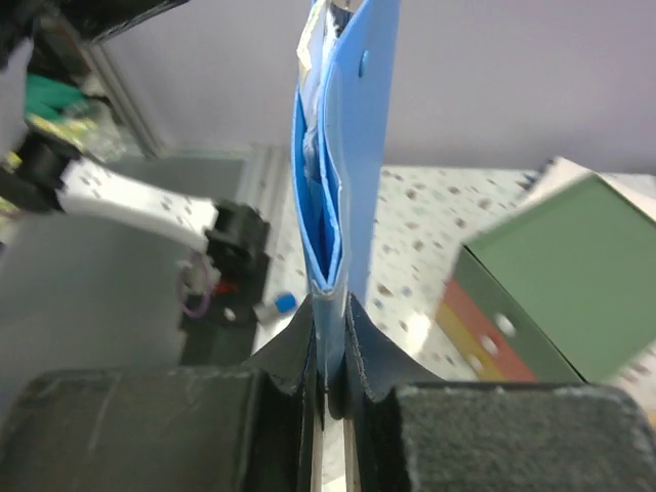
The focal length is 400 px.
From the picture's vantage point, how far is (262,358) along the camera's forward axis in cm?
8.5

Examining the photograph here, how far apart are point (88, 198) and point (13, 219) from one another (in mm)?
388

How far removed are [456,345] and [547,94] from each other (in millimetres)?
448

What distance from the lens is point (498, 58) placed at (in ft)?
2.055

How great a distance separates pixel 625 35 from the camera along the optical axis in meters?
0.578

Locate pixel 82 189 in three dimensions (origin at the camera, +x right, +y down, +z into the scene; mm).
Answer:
(-325, -81, 511)

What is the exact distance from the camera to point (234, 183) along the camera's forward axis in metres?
0.793

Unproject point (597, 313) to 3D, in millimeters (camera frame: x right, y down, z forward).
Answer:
(261, 61, 400)

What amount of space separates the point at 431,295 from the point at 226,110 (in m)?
0.512

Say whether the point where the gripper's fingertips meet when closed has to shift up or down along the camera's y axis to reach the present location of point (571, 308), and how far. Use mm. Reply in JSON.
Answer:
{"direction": "down", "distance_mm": 39}

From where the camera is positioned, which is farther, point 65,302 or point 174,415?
point 65,302

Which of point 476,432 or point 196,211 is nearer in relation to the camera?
point 476,432

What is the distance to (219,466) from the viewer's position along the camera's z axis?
0.097ft

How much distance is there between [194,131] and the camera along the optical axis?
2.693ft

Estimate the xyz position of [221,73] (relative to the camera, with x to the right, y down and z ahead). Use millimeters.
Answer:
(-199, -311, 697)

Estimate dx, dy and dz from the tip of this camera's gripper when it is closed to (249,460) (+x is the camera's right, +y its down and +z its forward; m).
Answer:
(-0.006, 0.001, -0.114)

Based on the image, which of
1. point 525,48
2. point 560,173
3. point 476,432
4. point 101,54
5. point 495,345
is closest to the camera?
point 476,432

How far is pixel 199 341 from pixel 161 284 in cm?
13.1

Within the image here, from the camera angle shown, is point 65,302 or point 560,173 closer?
point 65,302

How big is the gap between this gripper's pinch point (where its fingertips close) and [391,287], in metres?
0.526

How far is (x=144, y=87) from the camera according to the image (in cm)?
73.7

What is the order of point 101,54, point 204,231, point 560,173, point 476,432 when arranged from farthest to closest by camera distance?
1. point 560,173
2. point 101,54
3. point 204,231
4. point 476,432

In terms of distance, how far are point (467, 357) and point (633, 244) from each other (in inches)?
9.99

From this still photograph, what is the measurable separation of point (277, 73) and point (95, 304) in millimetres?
495

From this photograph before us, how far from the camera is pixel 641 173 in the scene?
0.800 metres

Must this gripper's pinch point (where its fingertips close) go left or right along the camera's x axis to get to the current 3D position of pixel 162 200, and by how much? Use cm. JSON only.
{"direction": "left", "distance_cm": 23.6}

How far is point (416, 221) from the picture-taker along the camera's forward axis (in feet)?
2.398
